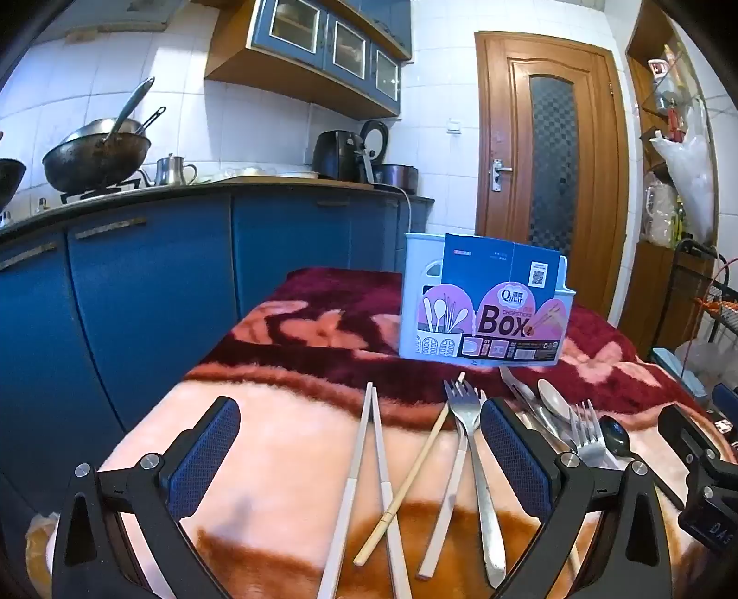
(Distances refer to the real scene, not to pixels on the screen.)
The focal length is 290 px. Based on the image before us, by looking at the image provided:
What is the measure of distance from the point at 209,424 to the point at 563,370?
0.309 m

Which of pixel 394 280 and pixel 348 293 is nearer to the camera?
pixel 348 293

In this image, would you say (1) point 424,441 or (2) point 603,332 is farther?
(2) point 603,332

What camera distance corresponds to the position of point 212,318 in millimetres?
591

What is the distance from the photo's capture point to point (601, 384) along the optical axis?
216mm

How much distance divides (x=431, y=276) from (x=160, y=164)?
3.190 ft

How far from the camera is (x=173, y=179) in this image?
73.2cm

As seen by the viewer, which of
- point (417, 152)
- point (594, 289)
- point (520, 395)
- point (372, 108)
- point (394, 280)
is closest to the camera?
point (520, 395)

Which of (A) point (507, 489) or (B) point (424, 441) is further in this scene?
(B) point (424, 441)

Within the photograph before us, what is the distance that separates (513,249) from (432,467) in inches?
7.61

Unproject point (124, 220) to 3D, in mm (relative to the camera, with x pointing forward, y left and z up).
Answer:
(362, 439, 153)

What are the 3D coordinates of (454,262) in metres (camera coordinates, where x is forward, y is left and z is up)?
(0.245, -0.076, 0.033)

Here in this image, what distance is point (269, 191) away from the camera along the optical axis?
2.138 ft

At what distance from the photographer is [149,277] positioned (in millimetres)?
436

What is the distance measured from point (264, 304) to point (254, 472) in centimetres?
27.0

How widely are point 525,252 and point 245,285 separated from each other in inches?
24.28

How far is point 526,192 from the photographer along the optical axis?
1263mm

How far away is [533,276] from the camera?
0.783 ft

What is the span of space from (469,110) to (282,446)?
174.4cm

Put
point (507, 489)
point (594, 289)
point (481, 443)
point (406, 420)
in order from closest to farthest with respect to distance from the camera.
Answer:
1. point (507, 489)
2. point (481, 443)
3. point (406, 420)
4. point (594, 289)

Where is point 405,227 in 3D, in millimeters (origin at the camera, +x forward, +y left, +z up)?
(1374, -179, 354)

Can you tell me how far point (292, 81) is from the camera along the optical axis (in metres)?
0.959

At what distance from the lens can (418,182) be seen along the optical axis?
1575 mm
